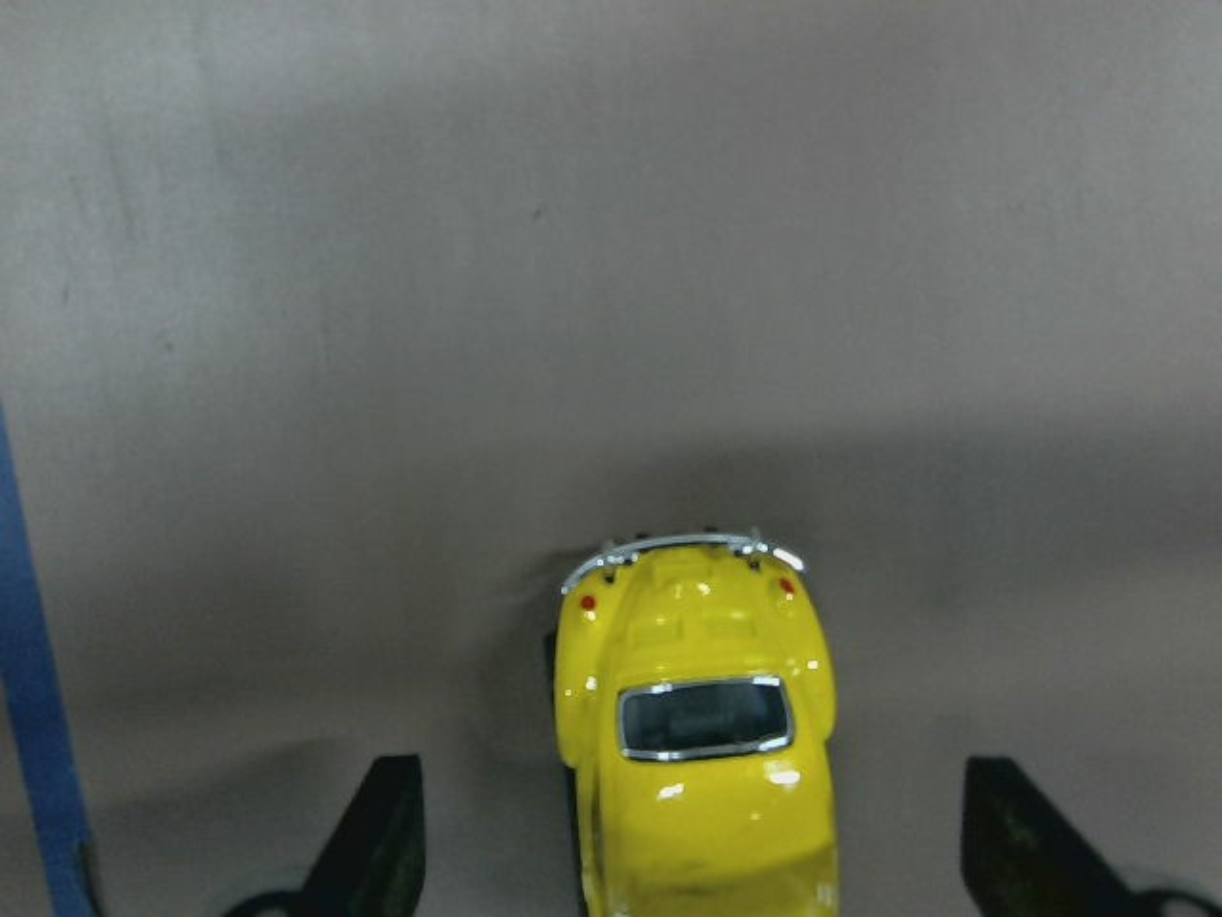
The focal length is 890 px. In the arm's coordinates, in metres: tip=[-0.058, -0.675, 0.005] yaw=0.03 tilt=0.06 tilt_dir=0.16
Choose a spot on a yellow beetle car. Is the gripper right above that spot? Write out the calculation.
Yellow beetle car: pixel (694, 686)
Spot straight below the gripper: (684, 779)
Error right in the picture ≈ -0.001 m
Error up in the picture ≈ 0.026 m
Picture right, in the arm's axes = (cos(yaw), sin(yaw)) = (cos(0.03), sin(0.03)) = (1.000, 0.030)
Picture up, in the arm's axes = (-sin(yaw), cos(yaw)) = (-0.030, 1.000)
Move = error right * picture right + error up * picture up = -0.001 * (1.000, 0.030) + 0.026 * (-0.030, 1.000) = (-0.002, 0.026) m
Target = tip + move = (-0.058, -0.675) + (-0.002, 0.026) = (-0.060, -0.649) m
Length of the move = sqrt((-0.002)^2 + 0.026^2) = 0.026 m
Lined up (within 0.02 m)? 0.026 >= 0.02, so no
